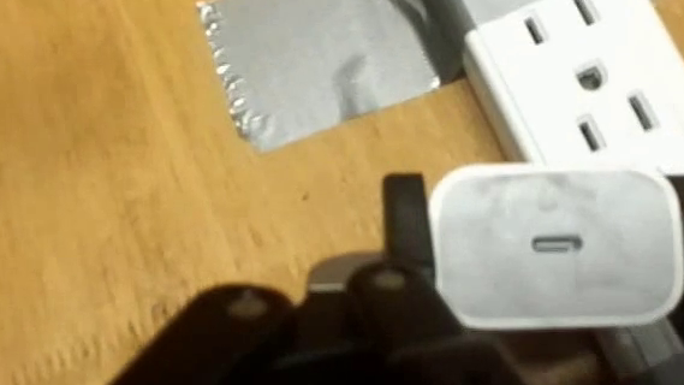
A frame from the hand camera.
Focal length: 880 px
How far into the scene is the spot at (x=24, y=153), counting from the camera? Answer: Looks like 0.245 m.
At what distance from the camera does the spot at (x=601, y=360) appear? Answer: Approximately 0.206 m.
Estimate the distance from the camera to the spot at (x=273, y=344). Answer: Depth: 0.111 m.
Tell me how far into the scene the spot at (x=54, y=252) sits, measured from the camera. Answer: The depth is 0.236 m.
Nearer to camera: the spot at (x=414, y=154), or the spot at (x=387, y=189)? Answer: That's the spot at (x=387, y=189).
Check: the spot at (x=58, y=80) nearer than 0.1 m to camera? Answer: no
